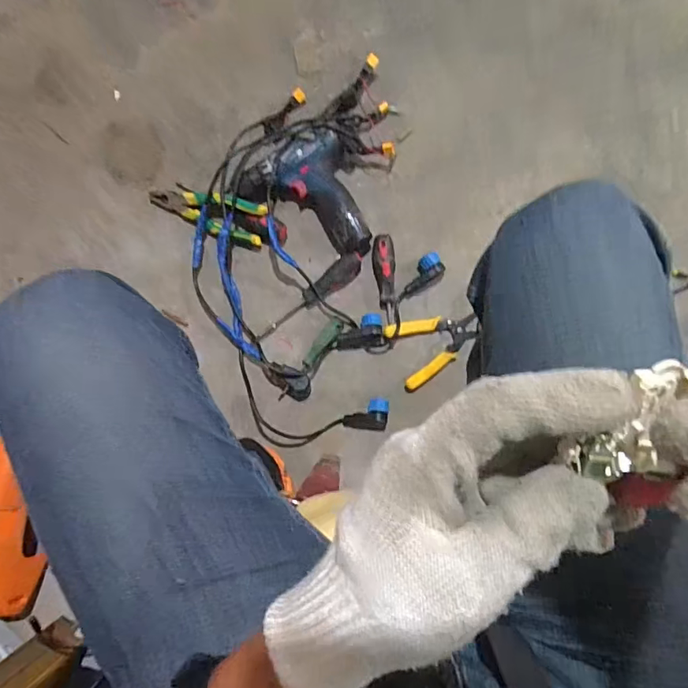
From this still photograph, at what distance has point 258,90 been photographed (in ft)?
2.743

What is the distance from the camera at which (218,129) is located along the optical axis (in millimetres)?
841

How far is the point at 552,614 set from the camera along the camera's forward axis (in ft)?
0.949

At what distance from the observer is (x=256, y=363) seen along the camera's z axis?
0.810 m

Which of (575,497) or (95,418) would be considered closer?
(575,497)

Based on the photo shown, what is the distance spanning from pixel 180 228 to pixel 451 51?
1.701ft

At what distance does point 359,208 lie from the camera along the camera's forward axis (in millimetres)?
794

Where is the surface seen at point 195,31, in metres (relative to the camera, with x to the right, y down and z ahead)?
(-0.247, -0.517, 0.850)

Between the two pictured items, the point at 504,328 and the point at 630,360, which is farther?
the point at 504,328

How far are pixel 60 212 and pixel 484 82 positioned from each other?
720 mm

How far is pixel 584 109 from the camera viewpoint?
30.12 inches

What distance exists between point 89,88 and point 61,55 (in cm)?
8.5

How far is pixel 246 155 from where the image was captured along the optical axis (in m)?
0.801

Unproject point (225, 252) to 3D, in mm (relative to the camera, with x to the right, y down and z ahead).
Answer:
(-188, -143, 799)

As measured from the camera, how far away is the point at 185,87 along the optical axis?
84.1 cm

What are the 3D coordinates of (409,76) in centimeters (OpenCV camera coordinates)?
(10.3, -42.3, 81.3)

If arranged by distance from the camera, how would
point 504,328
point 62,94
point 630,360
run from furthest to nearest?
point 62,94
point 504,328
point 630,360

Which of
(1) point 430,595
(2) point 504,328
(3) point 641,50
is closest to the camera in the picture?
(1) point 430,595

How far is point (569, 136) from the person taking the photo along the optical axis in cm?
76.4

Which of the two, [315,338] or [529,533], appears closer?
[529,533]

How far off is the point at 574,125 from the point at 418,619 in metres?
0.790

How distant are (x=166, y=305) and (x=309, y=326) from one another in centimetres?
24.8

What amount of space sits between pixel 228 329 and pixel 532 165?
1.726 feet
